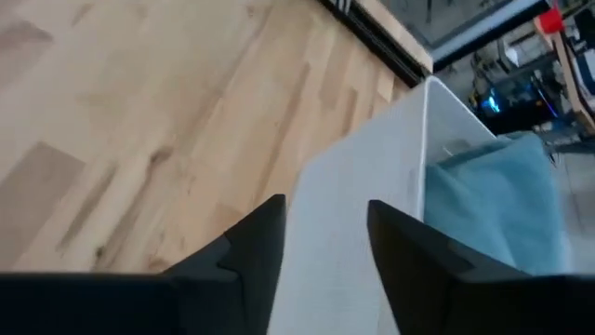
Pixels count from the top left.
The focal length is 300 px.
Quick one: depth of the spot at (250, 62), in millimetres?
Roughly 451 mm
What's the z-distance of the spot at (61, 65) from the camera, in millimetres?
Roughly 306 mm
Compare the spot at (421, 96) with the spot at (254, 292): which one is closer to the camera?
The spot at (254, 292)
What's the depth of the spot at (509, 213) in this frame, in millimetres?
Roughly 299 mm
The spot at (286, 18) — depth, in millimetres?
Roughly 525 mm
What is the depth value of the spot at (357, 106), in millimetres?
Roughly 577 mm
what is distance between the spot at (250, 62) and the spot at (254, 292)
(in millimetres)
Roughly 427 mm
